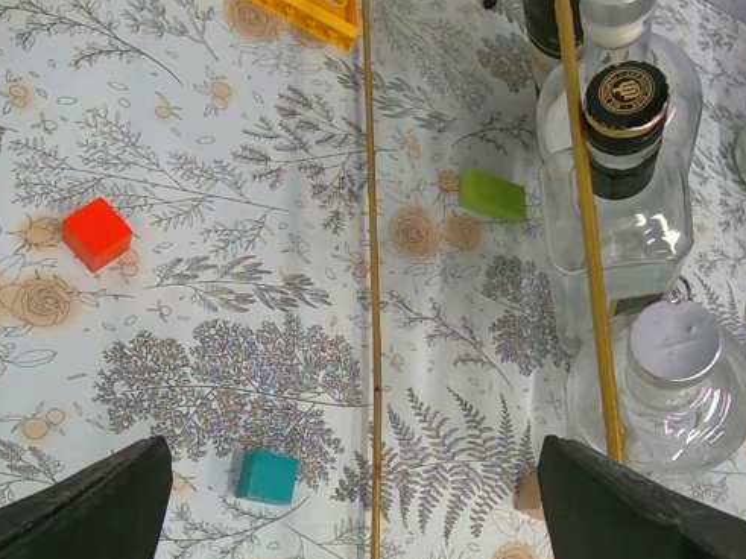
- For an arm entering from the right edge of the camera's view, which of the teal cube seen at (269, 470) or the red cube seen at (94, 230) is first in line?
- The teal cube
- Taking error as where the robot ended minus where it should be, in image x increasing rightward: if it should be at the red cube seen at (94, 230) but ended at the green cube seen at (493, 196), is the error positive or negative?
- Positive
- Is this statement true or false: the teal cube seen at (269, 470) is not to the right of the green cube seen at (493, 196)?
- True
